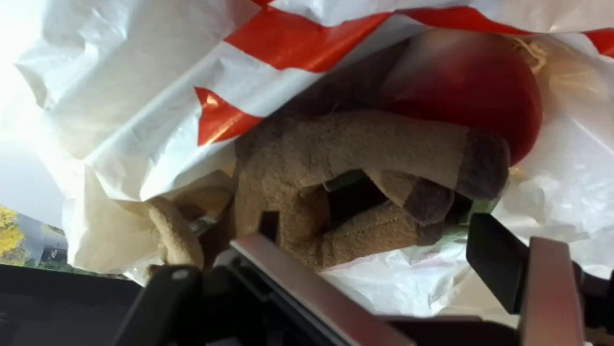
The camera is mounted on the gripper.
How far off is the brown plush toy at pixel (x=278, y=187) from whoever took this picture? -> Somewhere near 6.9 in.
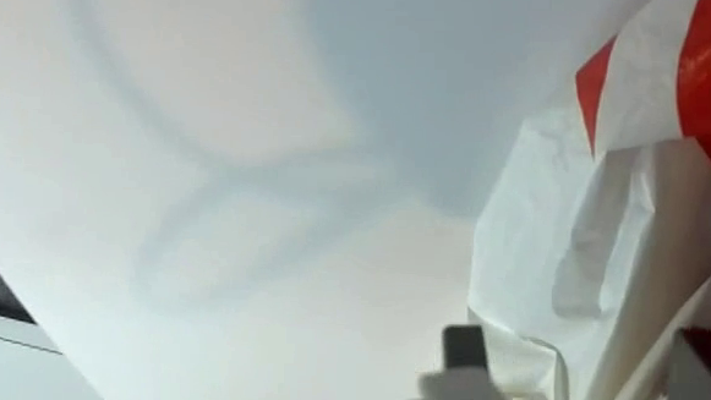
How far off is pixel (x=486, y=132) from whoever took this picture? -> Somewhere near 10.8 in.
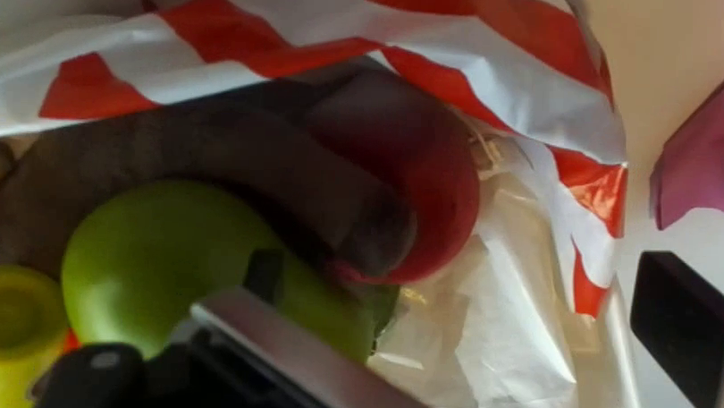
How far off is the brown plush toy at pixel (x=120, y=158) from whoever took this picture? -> Somewhere near 7.5 in.
